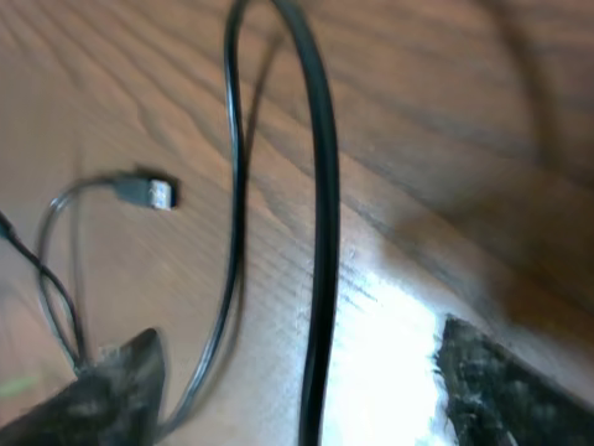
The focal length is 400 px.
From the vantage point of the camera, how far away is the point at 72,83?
0.792ft

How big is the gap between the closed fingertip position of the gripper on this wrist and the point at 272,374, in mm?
71

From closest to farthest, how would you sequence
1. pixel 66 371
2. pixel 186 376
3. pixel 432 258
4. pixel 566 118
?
pixel 566 118 → pixel 432 258 → pixel 186 376 → pixel 66 371

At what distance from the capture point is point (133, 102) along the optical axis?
20.4cm

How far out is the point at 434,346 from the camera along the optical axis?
12.0cm

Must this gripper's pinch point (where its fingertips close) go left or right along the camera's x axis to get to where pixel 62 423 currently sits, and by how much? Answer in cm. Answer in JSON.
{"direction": "left", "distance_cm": 3.5}

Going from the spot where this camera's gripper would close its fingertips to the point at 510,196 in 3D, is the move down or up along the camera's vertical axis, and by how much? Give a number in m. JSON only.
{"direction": "up", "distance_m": 0.041}

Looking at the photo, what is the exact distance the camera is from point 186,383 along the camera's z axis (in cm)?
19.7

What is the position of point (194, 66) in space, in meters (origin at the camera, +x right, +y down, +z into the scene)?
(-0.044, -0.068, 0.173)

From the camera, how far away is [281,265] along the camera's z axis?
6.01 inches

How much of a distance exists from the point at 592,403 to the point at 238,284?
121 mm

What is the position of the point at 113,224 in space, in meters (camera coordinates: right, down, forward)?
(-0.104, 0.001, 0.226)

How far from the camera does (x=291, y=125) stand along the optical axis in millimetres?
144

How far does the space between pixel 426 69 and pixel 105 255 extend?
0.20 meters

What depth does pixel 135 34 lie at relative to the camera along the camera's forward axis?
198mm

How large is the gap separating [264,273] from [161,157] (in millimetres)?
81

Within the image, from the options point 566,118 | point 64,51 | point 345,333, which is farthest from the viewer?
point 64,51

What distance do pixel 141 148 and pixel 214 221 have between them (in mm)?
64

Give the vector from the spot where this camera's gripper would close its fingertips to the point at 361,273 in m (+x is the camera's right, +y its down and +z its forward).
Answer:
(0.023, -0.018, 0.037)

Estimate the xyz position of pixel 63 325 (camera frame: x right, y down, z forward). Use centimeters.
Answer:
(-16.5, 7.2, 28.0)

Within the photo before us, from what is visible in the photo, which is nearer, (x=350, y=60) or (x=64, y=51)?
(x=350, y=60)

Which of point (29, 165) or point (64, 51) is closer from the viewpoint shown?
point (64, 51)

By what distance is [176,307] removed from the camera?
0.643 feet

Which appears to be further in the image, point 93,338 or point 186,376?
point 93,338

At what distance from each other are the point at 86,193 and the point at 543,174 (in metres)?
0.24

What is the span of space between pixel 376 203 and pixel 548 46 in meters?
0.06

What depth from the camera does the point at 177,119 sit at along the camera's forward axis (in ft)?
0.60
